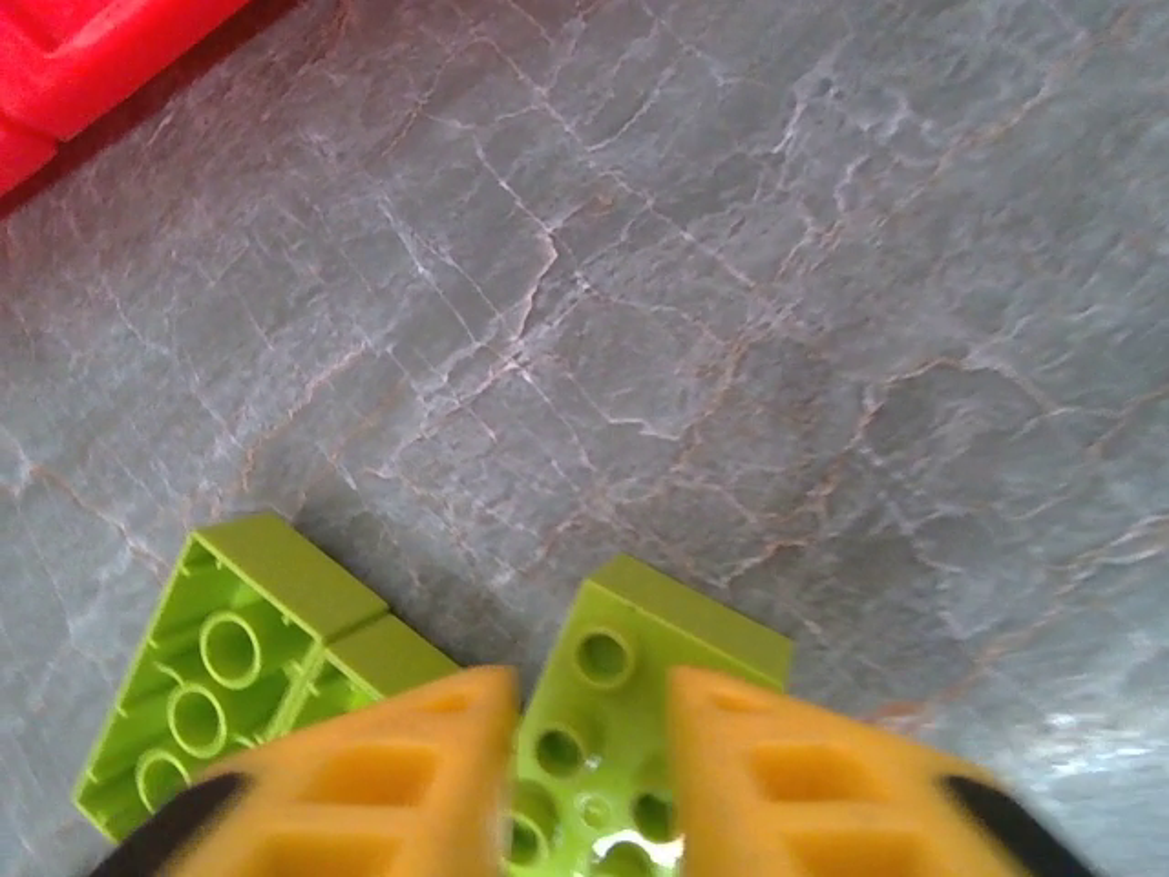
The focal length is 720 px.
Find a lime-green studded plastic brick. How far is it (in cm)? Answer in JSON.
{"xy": [252, 607], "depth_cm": 12.3}
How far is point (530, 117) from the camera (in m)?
0.12
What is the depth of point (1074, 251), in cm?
9.9
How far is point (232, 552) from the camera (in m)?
0.12
